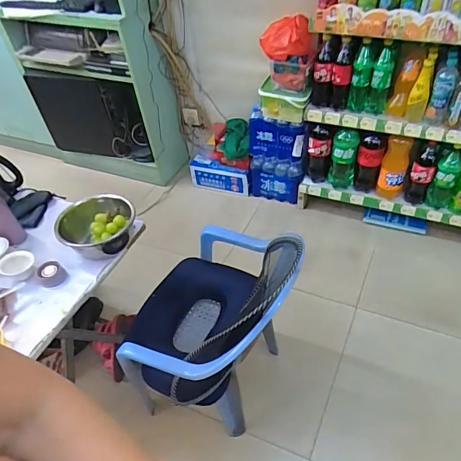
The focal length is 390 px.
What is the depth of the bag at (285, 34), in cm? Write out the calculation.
Edge pixels: (259, 38), (311, 38)
Physical span ≈ 18.4 cm
Apparent span = 311 − 259 = 52 px
Depth = focal length × physical span ÷ apparent span = 390 × 18.4 ÷ 52 = 138.0 cm
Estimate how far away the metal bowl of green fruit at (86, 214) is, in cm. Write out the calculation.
Edge pixels: (54, 227), (132, 227)
Physical span ≈ 20.6 cm
Apparent span = 132 − 54 = 78 px
Depth = focal length × physical span ÷ apparent span = 390 × 20.6 ÷ 78 = 103.0 cm
